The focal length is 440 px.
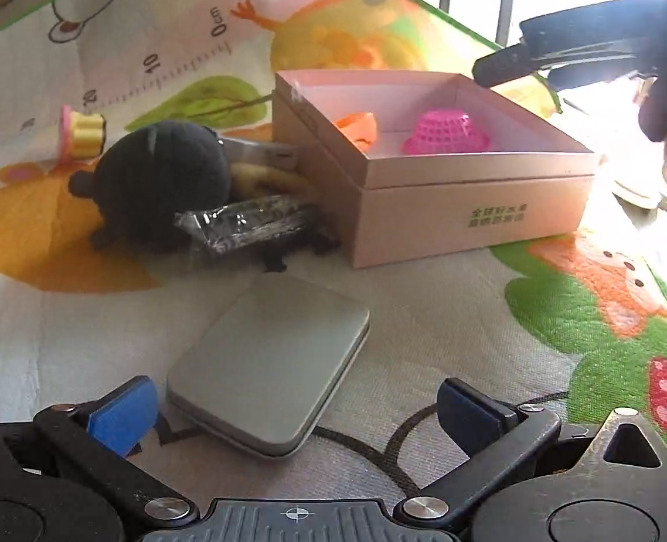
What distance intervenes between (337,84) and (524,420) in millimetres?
350

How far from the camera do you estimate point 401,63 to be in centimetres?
49.1

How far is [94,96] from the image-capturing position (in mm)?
504

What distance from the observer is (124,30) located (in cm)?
50.8

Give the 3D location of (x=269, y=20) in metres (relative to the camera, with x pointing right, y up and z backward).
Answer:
(-0.073, 0.313, -0.483)

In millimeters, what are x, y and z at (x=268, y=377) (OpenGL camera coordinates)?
(-25, -42, -170)

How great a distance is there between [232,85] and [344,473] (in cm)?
46.8

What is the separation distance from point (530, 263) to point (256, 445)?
216mm

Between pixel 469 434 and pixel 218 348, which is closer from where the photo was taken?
pixel 469 434

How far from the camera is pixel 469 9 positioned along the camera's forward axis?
8.845 ft

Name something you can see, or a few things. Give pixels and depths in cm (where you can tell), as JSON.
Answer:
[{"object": "pink cardboard box", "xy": [470, 192], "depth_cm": 24.6}, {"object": "pink toy strainer", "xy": [445, 129], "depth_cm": 37.0}, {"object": "clear-wrapped dark packet", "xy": [246, 228]}, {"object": "flat silver tin", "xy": [267, 359], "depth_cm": 17.7}, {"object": "yellow-pink toy", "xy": [80, 137], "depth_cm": 33.0}, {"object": "black plush", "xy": [162, 181], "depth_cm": 22.1}]

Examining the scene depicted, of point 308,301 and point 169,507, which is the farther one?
point 308,301

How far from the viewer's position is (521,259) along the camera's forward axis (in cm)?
27.8

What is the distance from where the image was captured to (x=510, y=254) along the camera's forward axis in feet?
0.92

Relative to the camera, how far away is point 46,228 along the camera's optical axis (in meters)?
0.26

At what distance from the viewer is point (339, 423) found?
0.18 m

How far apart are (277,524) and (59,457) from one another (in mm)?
50

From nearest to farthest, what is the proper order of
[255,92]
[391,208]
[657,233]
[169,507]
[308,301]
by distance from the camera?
[169,507], [308,301], [391,208], [255,92], [657,233]
